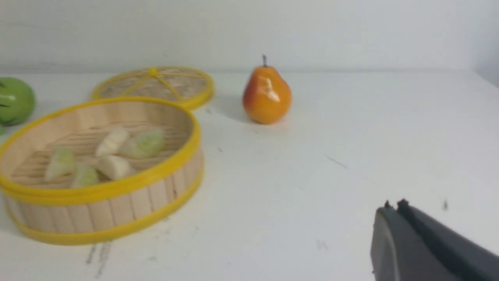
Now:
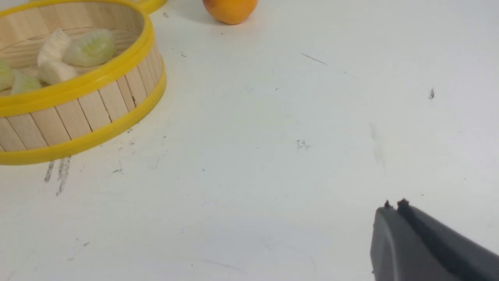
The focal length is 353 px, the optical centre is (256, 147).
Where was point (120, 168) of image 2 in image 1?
[155, 258]
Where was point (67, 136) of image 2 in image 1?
[113, 224]
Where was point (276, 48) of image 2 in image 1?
[304, 150]
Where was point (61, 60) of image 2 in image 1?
[117, 152]
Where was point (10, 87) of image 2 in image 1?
[71, 174]
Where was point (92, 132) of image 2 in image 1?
[135, 221]
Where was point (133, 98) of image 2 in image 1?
[174, 192]
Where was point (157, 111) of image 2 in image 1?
[193, 204]
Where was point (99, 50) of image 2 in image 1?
[149, 146]
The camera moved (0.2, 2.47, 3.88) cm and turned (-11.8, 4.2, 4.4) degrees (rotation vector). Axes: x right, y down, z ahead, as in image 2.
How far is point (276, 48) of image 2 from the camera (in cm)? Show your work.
Same point in image 1: (304, 150)
Lens distortion: small
Corrected for the turn = (304, 150) rotated by (11.8, -4.2, -4.4) degrees = (276, 74)
Shift in y = 74 - 48 = 26 px
Pixels from centre = 74 - 147 = -73 px
Depth = (focal length * move down - pixels from centre * move ahead) / shift = (353 * 2.47 - (-73) * 3.88) / 26 = (871.91 - (-283.24)) / 26 = 1155.15 / 26 = 44.4 cm
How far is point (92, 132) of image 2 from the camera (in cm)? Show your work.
Same point in image 1: (135, 221)
Lens distortion: small
Corrected for the turn = (135, 221) rotated by (11.8, -4.2, -4.4) degrees = (112, 158)
Shift in y = 158 - 132 = 26 px
Pixels from centre = 158 - 147 = 11 px
Depth = (focal length * move down - pixels from centre * move ahead) / shift = (353 * 2.47 - 11 * 3.88) / 26 = (871.91 - 42.68) / 26 = 829.23 / 26 = 31.9 cm
